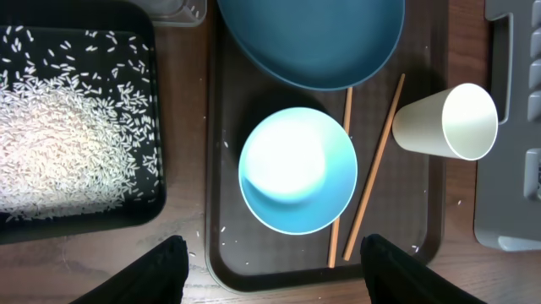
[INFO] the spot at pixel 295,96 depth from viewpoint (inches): 12.0
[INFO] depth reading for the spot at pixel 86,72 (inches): 9.7
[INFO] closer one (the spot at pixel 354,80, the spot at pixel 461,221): spot at pixel 354,80
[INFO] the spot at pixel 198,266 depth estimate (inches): 11.0
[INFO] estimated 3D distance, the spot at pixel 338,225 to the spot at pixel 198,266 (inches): 6.3
